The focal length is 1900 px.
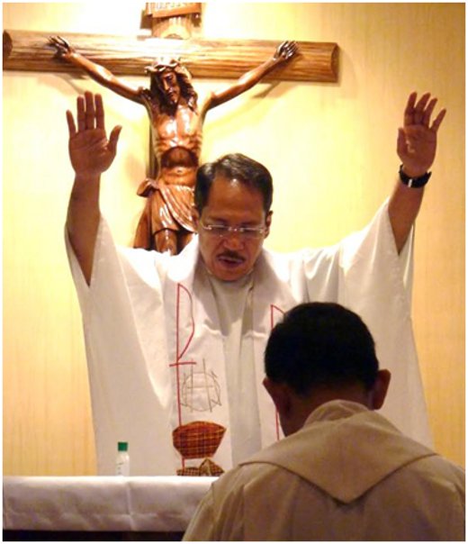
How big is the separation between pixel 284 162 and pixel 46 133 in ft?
3.58

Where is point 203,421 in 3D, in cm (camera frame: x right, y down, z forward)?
(-9, 45, 569)

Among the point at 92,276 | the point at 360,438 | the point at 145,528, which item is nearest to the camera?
the point at 360,438

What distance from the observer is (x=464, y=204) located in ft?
28.6

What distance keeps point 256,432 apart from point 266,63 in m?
3.07

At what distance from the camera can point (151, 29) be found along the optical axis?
28.4 feet

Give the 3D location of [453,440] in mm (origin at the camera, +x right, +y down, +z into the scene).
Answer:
(962, 741, 8346)

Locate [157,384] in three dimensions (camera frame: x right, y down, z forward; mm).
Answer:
(-230, 339, 5746)

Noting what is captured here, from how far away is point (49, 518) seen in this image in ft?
13.1

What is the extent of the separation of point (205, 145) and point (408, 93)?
0.98 metres

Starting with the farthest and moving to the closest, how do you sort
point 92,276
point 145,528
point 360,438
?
point 92,276 → point 145,528 → point 360,438

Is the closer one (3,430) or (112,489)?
(112,489)

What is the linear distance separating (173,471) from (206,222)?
75 cm

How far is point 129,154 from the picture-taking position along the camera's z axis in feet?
28.1

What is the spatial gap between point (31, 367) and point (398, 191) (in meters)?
3.03

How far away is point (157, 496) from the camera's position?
399 centimetres

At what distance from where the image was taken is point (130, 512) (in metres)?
3.98

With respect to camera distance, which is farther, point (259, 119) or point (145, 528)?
point (259, 119)

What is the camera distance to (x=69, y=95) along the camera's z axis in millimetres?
8604

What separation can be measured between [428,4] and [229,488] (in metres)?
6.12

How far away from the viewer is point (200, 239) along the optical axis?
19.0ft

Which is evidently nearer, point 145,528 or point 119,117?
point 145,528

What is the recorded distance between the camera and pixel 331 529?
3053 mm
